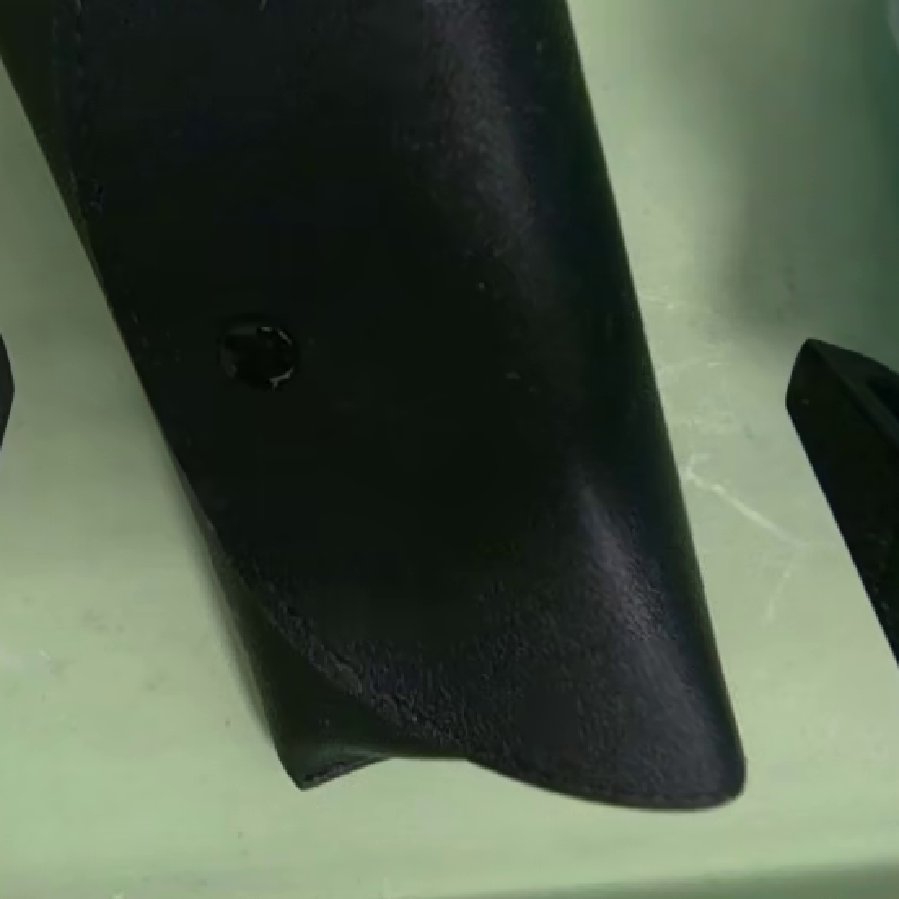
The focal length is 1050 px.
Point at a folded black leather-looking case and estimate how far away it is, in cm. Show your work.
Pixel: (381, 297)
Edge pixels: (127, 349), (619, 229)
Apparent span = √((619 − 127)² + (349 − 229)²) = 506 px
True span ≈ 6.5 cm
Depth = focal length × true span / apparent span = 1050 × 6.5 / 506 = 13.5 cm
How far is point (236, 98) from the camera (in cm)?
12.5
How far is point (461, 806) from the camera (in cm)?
19.5
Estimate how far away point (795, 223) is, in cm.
17.0
